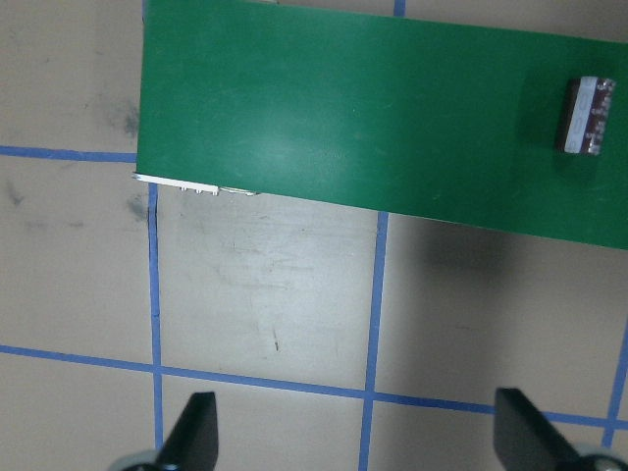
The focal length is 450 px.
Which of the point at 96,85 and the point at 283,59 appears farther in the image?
the point at 96,85

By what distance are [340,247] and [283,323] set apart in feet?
0.342

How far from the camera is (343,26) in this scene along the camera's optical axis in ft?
1.172

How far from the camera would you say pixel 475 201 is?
363mm

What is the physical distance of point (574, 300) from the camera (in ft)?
1.435

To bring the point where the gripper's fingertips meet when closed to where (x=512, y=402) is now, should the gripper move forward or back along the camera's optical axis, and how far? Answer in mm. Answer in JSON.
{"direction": "back", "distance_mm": 27}

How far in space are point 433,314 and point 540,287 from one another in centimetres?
10.5

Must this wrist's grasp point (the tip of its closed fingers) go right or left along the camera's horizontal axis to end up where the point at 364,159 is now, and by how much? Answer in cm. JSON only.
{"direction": "right", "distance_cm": 2.6}

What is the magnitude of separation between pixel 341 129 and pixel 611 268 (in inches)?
11.37

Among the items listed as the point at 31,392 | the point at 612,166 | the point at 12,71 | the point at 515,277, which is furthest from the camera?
the point at 31,392

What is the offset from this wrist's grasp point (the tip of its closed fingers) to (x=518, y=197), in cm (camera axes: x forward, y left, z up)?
(19.8, -14.6, 8.8)

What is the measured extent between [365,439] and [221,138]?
0.352 metres

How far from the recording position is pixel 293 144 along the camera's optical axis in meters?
0.377

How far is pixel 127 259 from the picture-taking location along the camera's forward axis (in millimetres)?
500

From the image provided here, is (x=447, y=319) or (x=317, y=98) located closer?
(x=317, y=98)

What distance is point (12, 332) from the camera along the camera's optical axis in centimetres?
54.0

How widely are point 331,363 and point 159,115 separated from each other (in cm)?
30.0

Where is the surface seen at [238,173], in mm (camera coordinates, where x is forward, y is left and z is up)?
(387, 68, 52)

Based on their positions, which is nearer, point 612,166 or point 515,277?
point 612,166

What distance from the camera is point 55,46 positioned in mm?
467

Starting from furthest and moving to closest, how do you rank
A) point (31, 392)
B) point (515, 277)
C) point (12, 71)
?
point (31, 392), point (12, 71), point (515, 277)

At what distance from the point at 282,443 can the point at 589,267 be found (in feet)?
1.218

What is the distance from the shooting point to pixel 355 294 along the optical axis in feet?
1.537

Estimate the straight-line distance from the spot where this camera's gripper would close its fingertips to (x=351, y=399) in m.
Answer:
0.353

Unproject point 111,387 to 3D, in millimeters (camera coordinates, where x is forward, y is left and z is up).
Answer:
(534, 244, -180)

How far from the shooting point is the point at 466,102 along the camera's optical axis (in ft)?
1.161

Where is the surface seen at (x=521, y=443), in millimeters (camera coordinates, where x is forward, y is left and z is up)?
(126, -57, -58)
